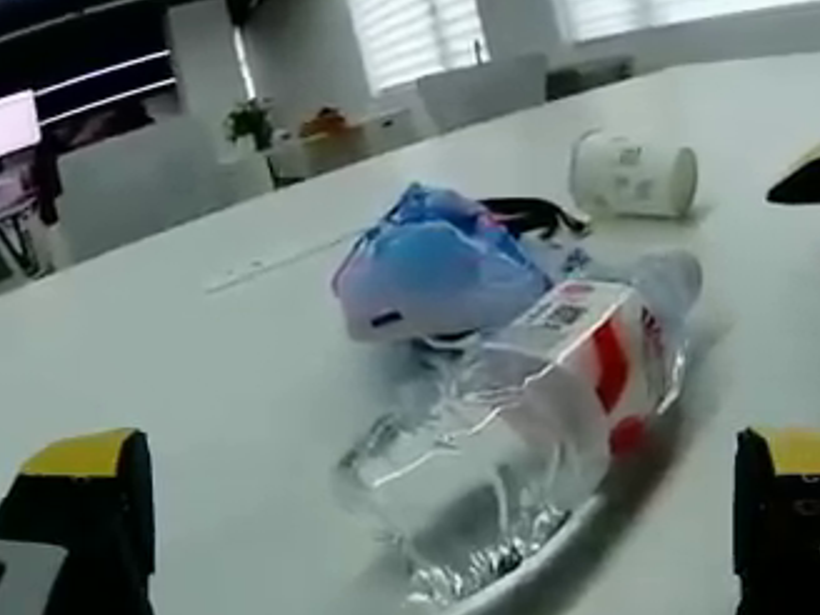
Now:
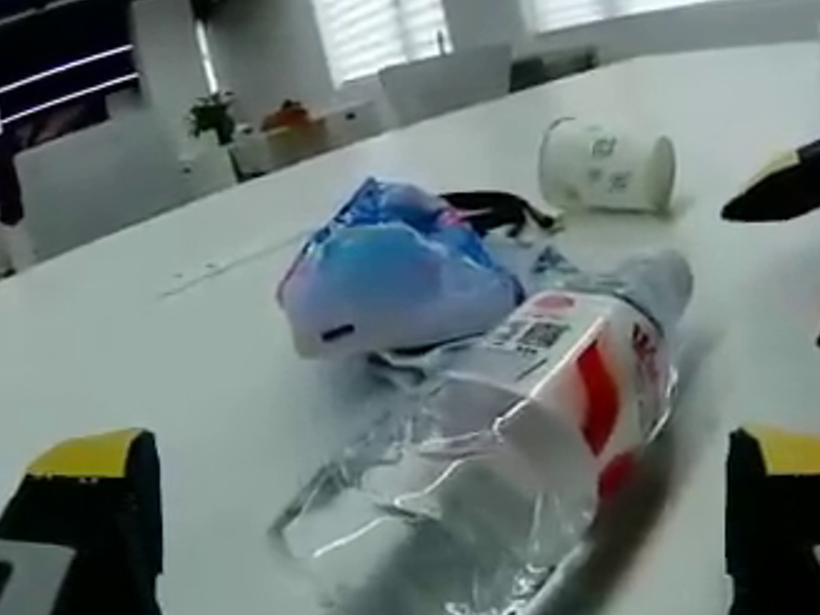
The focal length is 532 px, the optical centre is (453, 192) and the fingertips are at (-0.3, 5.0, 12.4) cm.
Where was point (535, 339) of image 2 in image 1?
[559, 318]
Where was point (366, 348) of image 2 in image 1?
[411, 334]
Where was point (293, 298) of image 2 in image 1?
[347, 288]
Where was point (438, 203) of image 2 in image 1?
[477, 207]
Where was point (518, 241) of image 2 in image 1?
[550, 243]
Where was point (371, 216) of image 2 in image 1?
[418, 216]
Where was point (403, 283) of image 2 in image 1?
[447, 275]
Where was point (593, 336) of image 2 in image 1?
[609, 316]
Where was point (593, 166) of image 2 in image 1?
[620, 175]
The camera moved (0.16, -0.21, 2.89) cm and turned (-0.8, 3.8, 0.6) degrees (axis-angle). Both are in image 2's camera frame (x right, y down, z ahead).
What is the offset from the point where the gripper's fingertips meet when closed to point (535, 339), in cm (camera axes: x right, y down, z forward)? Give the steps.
Same point in image 1: (559, 318)
Lens distortion: small
With the camera's turn undone = (559, 318) rotated by (0.8, -3.8, -0.6) degrees = (524, 308)
Parallax in y = 308 - 339 = -31 px
Pixels from centre = 308 - 192 = 116 px
Depth = (focal length * move down - pixels from centre * move ahead) / parallax = (532 * (-0.21) - 116 * 2.89) / (-31) = (-111.72 - 335.24) / (-31) = -446.96 / (-31) = 14.4 cm
Right of the camera = (x - centre x) * depth / focal length = (535 - 453) * 14.4 / 532 = 2.2 cm
Down from the camera = (y - centre y) * depth / focal length = (339 - 192) * 14.4 / 532 = 4.0 cm
From the fingertips = (right, down, depth) - fingertips = (2.2, 4.0, 14.4) - (-0.3, 5.0, 12.4) = (2.5, -1.0, 2.0) cm
Would closing now pinch that exact spot? no
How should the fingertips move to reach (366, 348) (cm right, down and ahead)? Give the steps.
Same point in image 1: (411, 334)
Lens distortion: too large to triangulate
Estimated depth ≈ 21.9 cm
Right of the camera ≈ -3.7 cm
Down from the camera ≈ 6.7 cm
From the fingertips = (right, down, depth) - fingertips = (-3.7, 6.7, 21.9) - (-0.3, 5.0, 12.4) = (-3.4, 1.7, 9.5) cm
Would closing now pinch that exact spot? no
